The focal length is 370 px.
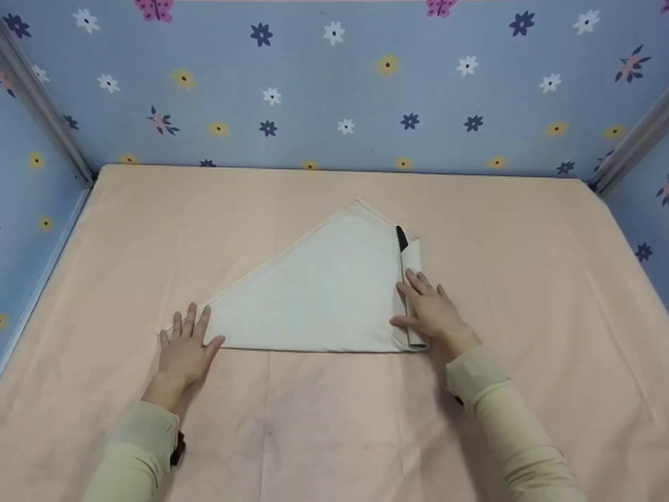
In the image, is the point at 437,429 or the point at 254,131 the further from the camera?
the point at 254,131

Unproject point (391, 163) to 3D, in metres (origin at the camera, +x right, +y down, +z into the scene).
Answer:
(0.129, -0.200, 0.850)

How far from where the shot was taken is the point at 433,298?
613mm

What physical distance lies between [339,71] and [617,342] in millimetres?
685

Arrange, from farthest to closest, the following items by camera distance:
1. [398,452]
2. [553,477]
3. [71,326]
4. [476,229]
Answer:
[476,229], [71,326], [398,452], [553,477]

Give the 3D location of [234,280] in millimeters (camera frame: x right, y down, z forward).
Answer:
(-188, 55, 678)

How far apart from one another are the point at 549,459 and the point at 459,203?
0.53 metres

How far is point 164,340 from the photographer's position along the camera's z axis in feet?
1.94

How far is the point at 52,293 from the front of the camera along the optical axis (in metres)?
0.64

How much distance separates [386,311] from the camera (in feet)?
2.16

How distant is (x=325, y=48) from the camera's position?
0.65 metres

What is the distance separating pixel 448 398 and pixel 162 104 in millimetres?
756

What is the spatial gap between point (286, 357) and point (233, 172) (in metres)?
0.46

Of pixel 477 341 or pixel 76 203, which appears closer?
pixel 477 341

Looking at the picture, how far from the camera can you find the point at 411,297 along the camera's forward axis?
64.1 centimetres

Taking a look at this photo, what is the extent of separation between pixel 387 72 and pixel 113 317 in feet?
2.17

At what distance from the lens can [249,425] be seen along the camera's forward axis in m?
0.54

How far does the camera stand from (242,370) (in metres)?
0.58

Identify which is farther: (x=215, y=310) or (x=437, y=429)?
(x=215, y=310)

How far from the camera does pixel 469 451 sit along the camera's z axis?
541 mm

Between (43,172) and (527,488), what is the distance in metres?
0.95

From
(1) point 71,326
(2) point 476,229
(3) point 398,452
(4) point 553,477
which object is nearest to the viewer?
(4) point 553,477

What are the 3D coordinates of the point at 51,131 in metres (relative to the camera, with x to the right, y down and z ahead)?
(-0.578, -0.243, 0.721)
